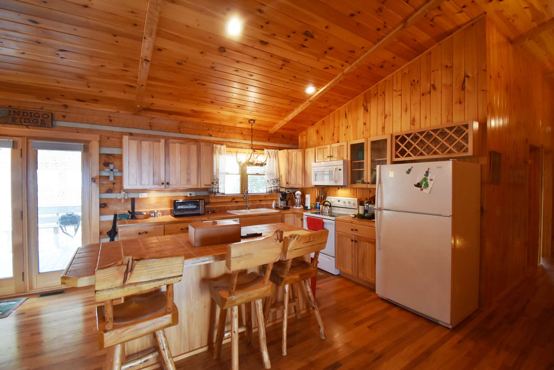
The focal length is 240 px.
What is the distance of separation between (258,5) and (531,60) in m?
4.27

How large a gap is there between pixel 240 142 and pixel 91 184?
2436 mm

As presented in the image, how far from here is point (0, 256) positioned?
306 cm

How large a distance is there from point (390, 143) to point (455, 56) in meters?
1.21

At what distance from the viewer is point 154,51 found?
2.60 metres

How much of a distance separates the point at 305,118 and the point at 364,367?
391cm

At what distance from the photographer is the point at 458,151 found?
8.96 feet

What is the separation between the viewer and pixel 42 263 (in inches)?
128

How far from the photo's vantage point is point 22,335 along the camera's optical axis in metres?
2.24

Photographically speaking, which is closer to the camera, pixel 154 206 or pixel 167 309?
pixel 167 309

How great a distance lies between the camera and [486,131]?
8.64 ft

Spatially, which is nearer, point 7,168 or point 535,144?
point 7,168

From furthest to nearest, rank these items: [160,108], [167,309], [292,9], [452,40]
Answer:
[160,108], [452,40], [292,9], [167,309]

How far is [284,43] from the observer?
279cm

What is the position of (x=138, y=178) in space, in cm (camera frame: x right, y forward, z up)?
(-197, 348, 10)

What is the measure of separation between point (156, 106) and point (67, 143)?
125 centimetres

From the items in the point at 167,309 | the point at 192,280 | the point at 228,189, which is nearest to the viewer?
the point at 167,309

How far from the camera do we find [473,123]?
8.41 ft

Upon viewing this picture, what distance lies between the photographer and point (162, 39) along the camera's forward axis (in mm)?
2471

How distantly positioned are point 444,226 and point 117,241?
300 centimetres

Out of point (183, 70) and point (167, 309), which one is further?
point (183, 70)

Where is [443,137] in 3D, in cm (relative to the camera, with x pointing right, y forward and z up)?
(198, 290, 56)

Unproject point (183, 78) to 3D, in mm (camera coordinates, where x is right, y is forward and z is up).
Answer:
(-1183, 3082, 1353)
